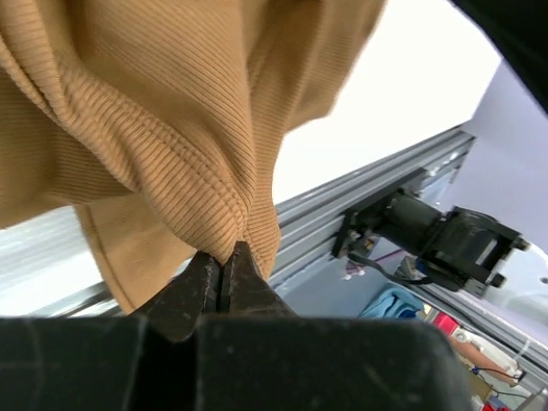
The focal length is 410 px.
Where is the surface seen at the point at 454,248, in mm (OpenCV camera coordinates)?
(192, 45, 449)

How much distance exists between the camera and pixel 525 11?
5.77 inches

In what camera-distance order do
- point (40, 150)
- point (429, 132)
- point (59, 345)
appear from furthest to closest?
point (429, 132), point (40, 150), point (59, 345)

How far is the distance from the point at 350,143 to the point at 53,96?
29.1 cm

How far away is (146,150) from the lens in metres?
0.11

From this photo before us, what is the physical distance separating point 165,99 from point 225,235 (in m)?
0.04

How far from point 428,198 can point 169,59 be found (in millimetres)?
671

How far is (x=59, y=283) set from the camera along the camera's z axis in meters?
0.19

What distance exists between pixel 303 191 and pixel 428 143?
0.30 metres

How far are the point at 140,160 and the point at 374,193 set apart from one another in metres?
0.40

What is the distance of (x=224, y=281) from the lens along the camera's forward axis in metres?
0.10

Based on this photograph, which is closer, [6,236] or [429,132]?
[6,236]

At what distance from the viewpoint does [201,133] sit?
0.391 feet

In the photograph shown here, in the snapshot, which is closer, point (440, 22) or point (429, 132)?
point (440, 22)

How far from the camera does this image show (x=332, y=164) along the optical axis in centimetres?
35.7

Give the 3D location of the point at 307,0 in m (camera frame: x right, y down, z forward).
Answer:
(0.014, -0.088, 0.176)

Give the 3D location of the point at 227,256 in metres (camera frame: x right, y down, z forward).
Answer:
(-0.014, 0.015, 0.121)

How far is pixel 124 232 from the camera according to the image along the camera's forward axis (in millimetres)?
204

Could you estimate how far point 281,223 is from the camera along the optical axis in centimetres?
35.2

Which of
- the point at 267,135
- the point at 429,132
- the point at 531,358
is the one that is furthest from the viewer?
the point at 531,358

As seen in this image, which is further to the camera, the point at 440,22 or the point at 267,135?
the point at 440,22

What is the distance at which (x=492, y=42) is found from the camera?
161 mm

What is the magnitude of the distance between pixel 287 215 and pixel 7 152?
246mm
